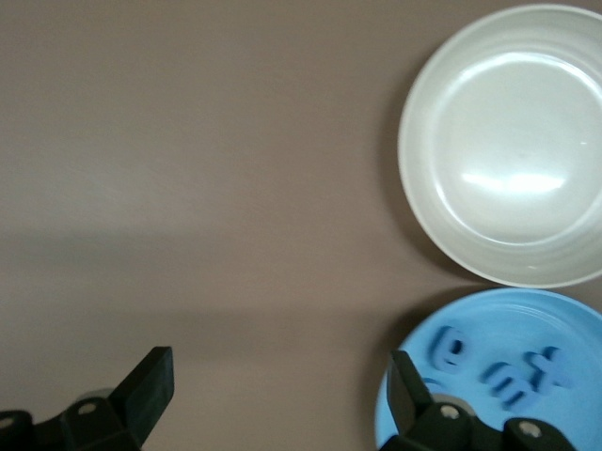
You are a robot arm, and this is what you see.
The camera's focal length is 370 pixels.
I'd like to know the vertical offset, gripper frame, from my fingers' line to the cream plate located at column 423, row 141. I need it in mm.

118 mm up

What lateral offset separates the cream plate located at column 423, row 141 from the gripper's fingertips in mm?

98 mm right

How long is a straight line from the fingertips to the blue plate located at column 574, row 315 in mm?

about 228 mm

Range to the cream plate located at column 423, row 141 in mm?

about 268 mm

